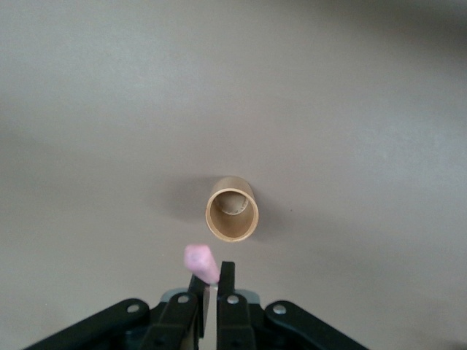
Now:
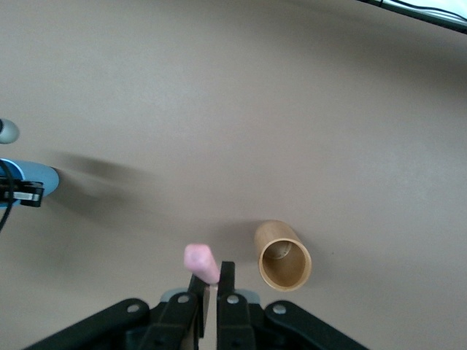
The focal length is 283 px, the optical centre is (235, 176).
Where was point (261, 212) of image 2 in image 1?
[219, 168]
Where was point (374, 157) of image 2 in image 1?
[336, 112]
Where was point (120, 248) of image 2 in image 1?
[76, 202]
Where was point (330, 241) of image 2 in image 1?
[289, 198]
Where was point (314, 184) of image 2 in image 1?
[273, 140]
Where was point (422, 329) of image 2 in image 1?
[376, 285]
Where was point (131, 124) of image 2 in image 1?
[83, 73]
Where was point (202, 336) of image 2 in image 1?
on the gripper
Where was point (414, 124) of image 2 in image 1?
[378, 78]
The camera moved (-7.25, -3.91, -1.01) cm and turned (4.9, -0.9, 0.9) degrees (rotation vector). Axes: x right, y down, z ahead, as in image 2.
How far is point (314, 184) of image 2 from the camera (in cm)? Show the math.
Same point in image 1: (273, 140)
Lens distortion: small
With the camera's turn undone = (273, 140) rotated by (-4.9, 0.9, -0.9) degrees = (277, 164)
Parallax in x = 277 - 314 = -37 px
Pixels from centre = 277 - 235 = 42 px
Depth = (focal length × move right - pixels from centre × move ahead) / parallax = (283 × (-7.25) - 42 × (-1.01)) / (-37) = (-2051.75 - (-42.42)) / (-37) = -2009.33 / (-37) = 54.3 cm
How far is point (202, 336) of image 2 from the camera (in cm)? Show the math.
Same point in image 1: it moves with the camera, so can't triangulate
Depth by eye ≈ 13.4 cm
